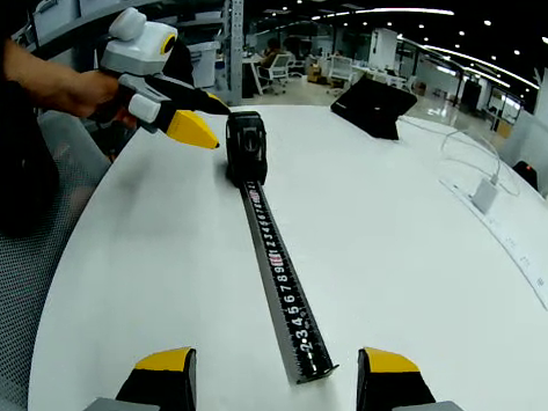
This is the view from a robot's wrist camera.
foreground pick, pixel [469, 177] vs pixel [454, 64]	pixel [469, 177]
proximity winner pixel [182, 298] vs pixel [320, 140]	pixel [182, 298]
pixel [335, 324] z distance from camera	168 millimeters
